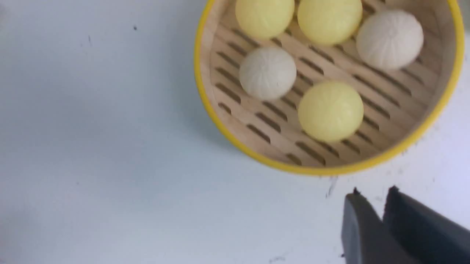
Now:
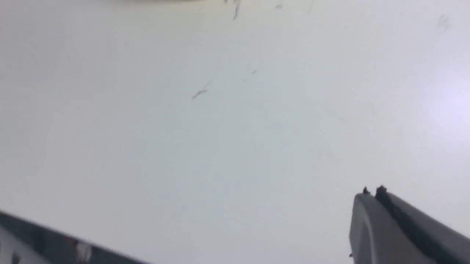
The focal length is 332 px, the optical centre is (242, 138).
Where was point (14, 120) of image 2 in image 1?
[80, 228]
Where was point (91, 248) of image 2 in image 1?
out of view
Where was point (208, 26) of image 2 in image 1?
[291, 201]
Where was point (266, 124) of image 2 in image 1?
out of view
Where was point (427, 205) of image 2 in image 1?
out of view
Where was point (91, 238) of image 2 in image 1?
out of view
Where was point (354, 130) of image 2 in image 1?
out of view
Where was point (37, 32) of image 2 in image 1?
[111, 146]
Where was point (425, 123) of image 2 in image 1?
out of view
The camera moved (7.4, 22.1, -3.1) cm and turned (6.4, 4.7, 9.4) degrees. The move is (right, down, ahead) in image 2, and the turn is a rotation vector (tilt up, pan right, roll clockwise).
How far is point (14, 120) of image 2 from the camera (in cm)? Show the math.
In image 1: (80, 228)
Lens distortion: small
Corrected for the turn = (80, 228) rotated by (-6.4, -4.7, -9.4) degrees = (59, 305)
Shift in y = 305 − 120 = 185 px
Pixels from centre = 305 − 138 = 167 px
Depth = (focal length × move down − pixels from centre × move ahead) ÷ shift = (332 × 22.1 − 167 × (-3.1)) ÷ 185 = (7337.2 − (-517.7)) ÷ 185 = 7854.9 ÷ 185 = 42.5 cm
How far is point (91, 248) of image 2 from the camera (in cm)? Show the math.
In image 1: out of view, so can't triangulate
Estimated depth ≈ 41.8 cm
